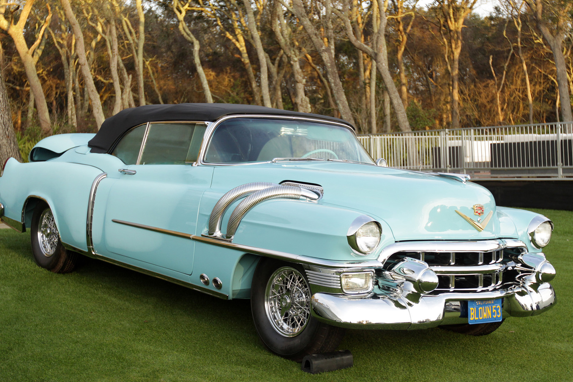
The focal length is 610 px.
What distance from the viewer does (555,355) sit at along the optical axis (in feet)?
13.5

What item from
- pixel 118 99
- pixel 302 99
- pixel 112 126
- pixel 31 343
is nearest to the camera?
pixel 31 343

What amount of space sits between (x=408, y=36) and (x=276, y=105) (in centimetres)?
1314

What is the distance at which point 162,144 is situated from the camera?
5167mm

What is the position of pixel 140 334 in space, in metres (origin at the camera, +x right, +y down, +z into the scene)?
(-1.05, 1.03, 4.40)

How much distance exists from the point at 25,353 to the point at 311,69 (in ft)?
120

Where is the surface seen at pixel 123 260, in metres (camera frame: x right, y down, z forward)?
(-1.35, 0.57, 5.04)

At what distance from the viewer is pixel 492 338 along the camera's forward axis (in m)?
4.52

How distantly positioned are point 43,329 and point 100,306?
0.70 meters

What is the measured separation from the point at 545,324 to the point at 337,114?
33.0 meters

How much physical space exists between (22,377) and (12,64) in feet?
114

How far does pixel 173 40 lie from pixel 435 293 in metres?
38.0

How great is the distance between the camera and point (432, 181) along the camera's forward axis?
3943 millimetres

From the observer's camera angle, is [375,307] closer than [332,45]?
Yes

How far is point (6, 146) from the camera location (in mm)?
11583

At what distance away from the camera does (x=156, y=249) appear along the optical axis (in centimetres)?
466

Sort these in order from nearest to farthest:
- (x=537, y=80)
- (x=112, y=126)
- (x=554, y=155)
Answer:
1. (x=112, y=126)
2. (x=554, y=155)
3. (x=537, y=80)

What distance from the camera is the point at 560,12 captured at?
78.7 ft

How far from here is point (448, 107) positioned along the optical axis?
42092 millimetres

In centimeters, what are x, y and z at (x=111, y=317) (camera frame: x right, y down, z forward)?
(-137, 99, 480)

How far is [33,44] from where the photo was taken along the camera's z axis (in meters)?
33.5

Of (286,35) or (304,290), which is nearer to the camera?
(304,290)

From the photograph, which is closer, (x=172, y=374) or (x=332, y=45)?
(x=172, y=374)
